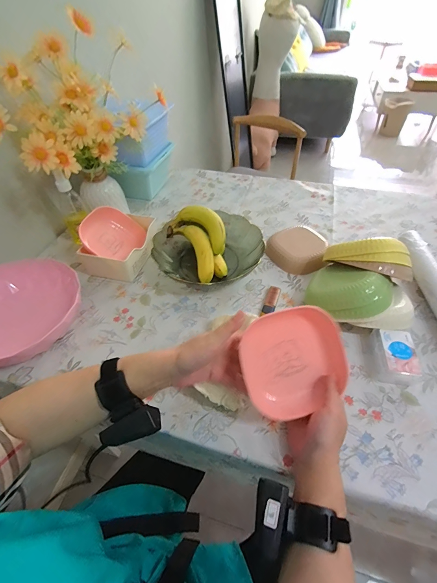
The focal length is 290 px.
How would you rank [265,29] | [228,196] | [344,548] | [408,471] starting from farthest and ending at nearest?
[265,29] > [228,196] > [408,471] > [344,548]

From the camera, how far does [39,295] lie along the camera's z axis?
0.617 m

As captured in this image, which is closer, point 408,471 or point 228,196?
point 408,471

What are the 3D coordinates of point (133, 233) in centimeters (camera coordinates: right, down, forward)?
(-19.8, -13.5, 67.2)

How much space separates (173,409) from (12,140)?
58.9cm

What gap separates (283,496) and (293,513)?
0.019 metres

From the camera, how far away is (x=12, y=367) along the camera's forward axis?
19.37 inches

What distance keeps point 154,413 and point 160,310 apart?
24.8 cm

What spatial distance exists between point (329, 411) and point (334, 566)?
147mm

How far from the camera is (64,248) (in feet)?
2.369

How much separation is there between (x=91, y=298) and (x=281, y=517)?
0.496m

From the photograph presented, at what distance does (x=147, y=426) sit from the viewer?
35.4cm

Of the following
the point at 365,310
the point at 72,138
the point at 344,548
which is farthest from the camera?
the point at 72,138

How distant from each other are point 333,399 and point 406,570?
89.9 centimetres

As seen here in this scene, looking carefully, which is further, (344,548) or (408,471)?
(408,471)

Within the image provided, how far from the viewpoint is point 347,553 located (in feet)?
0.965

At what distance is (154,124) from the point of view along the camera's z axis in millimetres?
731

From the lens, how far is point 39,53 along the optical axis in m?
0.550

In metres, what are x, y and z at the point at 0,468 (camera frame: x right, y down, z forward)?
(-0.216, 0.175, 0.286)

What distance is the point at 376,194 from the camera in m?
0.844

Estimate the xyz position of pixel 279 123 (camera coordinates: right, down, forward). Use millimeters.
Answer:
(293, -803, 1379)

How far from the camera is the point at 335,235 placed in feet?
2.381

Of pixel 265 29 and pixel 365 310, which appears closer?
pixel 365 310
